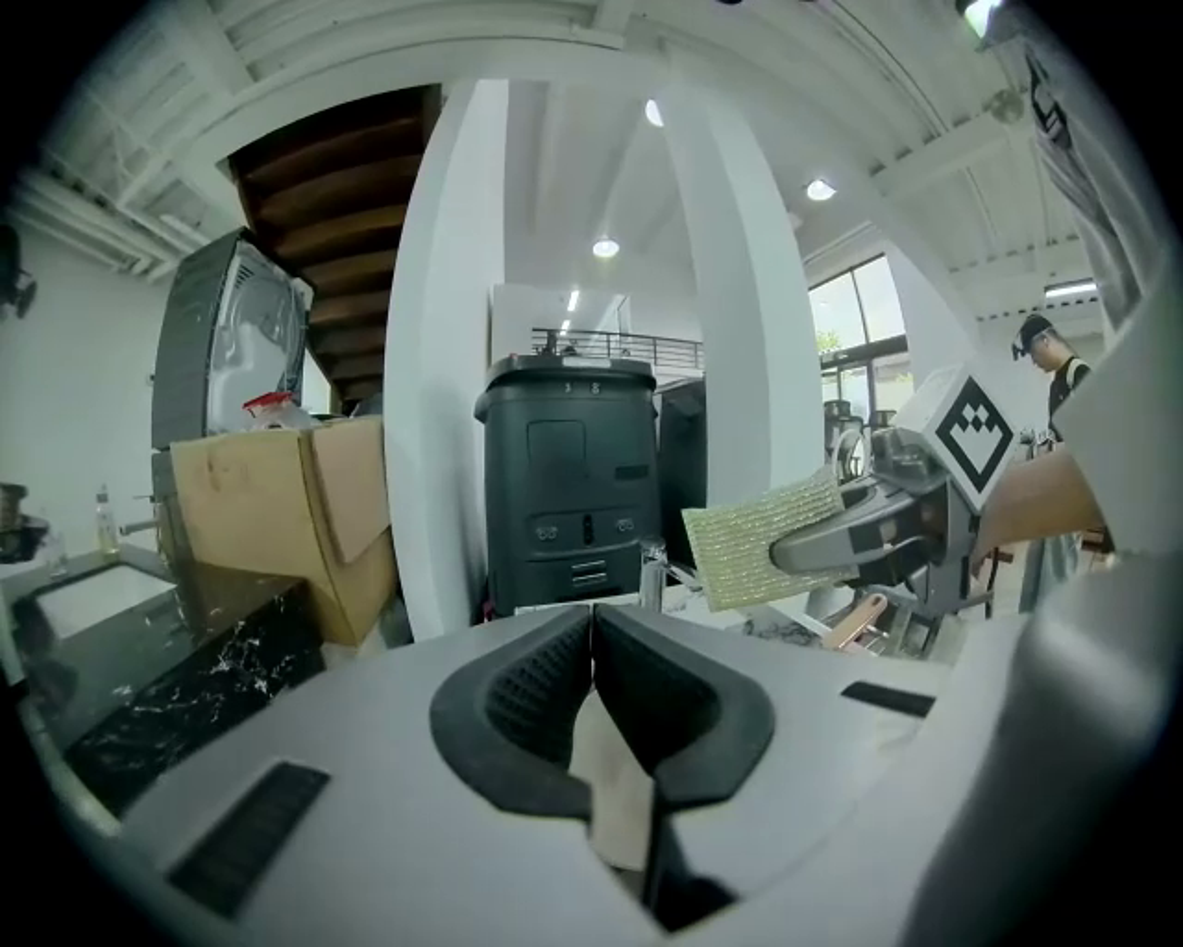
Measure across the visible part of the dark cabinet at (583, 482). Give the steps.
Actual span ≈ 54.1 cm
Endpoints: (484, 487), (658, 479)
Span in pixels = √((658 − 484)² + (487 − 479)²) = 174 px
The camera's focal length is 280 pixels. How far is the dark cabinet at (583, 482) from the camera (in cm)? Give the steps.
Distance = focal length × actual span / span in pixels = 280 × 54.1 / 174 = 87.1 cm
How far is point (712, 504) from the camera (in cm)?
81.0
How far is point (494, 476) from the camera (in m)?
0.798
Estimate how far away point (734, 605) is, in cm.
20.2
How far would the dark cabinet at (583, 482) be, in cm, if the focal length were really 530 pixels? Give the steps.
Distance = focal length × actual span / span in pixels = 530 × 54.1 / 174 = 164.8 cm
